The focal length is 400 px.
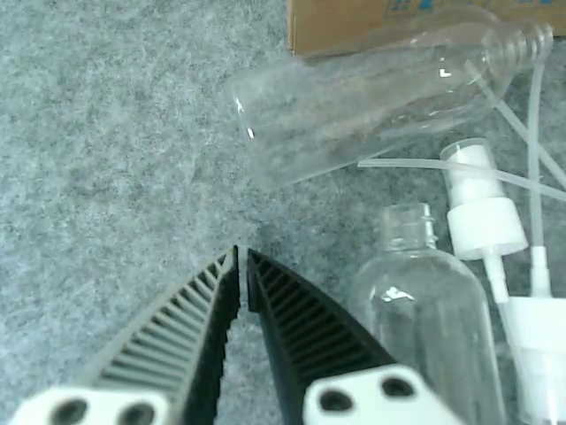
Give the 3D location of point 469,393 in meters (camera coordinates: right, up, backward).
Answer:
(0.065, -0.061, -0.138)

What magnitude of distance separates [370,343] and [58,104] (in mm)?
189

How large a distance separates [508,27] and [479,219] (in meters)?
0.081

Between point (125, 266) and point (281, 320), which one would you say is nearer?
point (281, 320)

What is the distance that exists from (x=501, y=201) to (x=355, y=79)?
0.075m

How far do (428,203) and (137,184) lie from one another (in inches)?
5.25

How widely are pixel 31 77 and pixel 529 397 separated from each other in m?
0.260

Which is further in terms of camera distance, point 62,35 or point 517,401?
point 62,35

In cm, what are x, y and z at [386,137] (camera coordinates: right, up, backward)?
(4.3, 3.3, -16.5)

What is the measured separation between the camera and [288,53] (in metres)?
0.197

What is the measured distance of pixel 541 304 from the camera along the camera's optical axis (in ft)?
0.463

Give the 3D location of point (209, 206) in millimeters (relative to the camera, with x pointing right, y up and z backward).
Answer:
(-33, 5, -183)

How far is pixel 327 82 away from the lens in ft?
0.545

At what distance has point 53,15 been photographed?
0.208 m

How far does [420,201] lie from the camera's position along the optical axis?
0.176 meters

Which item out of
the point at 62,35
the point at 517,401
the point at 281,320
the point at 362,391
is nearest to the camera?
the point at 362,391

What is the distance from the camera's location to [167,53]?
0.200 m

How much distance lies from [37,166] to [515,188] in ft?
0.719

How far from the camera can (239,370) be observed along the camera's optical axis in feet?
0.567

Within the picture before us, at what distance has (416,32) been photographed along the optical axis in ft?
0.556

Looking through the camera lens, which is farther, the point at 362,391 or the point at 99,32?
the point at 99,32

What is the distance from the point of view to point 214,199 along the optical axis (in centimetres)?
18.3

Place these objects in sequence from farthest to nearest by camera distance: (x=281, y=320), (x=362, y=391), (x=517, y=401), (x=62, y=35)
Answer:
(x=62, y=35) > (x=517, y=401) > (x=281, y=320) > (x=362, y=391)
